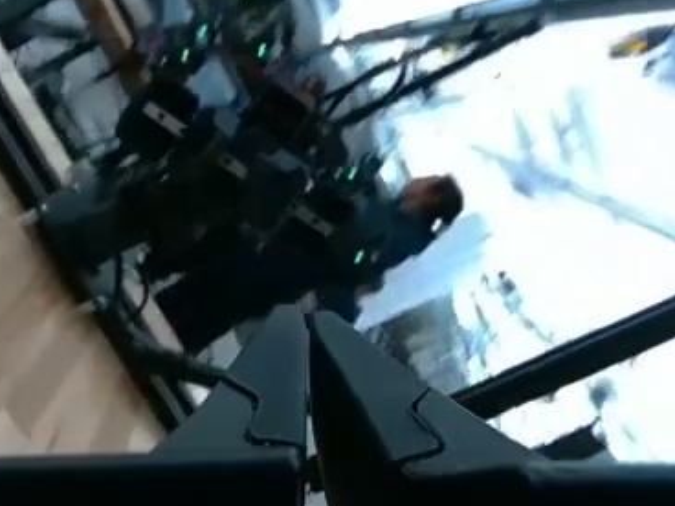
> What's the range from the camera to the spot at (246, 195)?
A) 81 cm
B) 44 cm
B
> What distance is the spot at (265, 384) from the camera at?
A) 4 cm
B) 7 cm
B
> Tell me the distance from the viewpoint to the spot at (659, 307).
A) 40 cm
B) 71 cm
B
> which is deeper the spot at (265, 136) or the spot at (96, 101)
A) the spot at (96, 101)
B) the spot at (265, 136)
A
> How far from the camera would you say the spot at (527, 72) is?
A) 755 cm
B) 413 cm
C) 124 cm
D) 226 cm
B
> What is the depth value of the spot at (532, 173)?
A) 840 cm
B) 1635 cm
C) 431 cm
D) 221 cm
C
